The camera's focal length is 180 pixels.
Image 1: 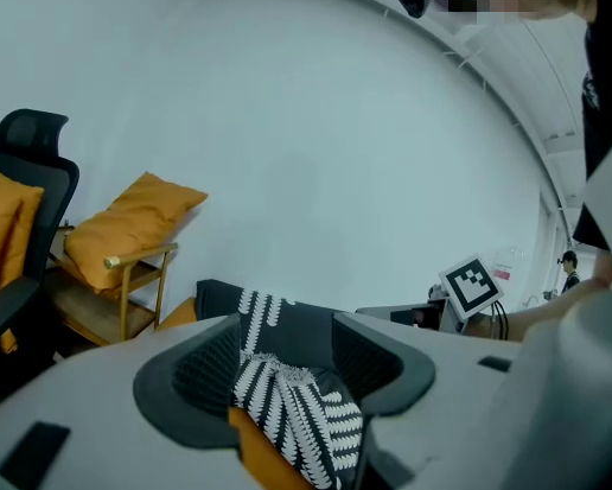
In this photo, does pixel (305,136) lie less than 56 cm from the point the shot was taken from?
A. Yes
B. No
B
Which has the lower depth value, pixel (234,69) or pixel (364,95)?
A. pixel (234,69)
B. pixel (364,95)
A
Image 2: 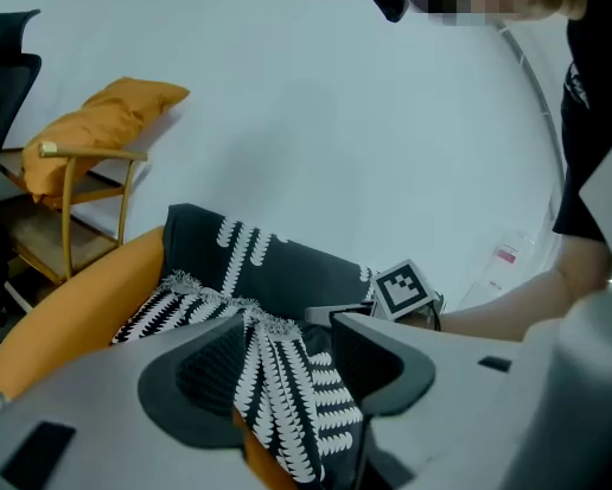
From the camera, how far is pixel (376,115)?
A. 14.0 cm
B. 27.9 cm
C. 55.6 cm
C
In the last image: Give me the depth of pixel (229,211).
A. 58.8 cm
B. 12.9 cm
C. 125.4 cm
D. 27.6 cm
A
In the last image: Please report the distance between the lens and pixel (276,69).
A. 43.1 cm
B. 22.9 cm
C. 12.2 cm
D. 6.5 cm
A
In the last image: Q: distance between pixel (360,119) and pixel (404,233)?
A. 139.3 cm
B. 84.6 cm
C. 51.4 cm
C
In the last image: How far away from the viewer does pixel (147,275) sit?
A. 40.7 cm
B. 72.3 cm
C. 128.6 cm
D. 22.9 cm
A
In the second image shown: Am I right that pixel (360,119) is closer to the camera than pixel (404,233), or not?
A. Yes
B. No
A
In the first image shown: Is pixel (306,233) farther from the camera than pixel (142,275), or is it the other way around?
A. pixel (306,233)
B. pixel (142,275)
A
